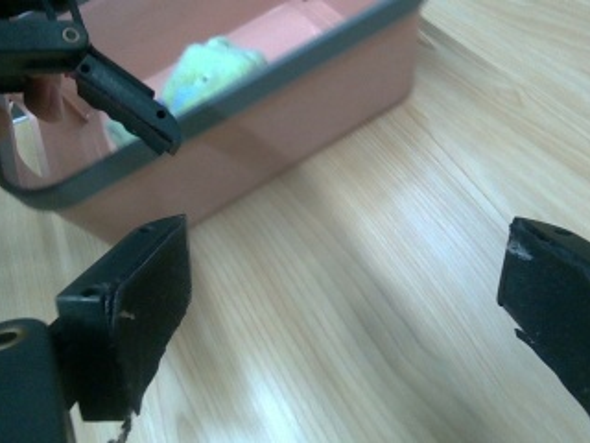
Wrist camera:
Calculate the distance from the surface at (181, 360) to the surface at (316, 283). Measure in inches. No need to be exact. 3 inches
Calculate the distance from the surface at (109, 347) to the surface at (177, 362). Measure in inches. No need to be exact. 7 inches
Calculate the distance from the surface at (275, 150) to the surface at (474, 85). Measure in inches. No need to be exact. 6 inches
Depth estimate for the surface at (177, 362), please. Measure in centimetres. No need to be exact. I'd estimate 23 centimetres.
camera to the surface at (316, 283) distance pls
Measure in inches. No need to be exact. 9 inches, roughly.
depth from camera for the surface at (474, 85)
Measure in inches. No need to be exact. Close to 11 inches.
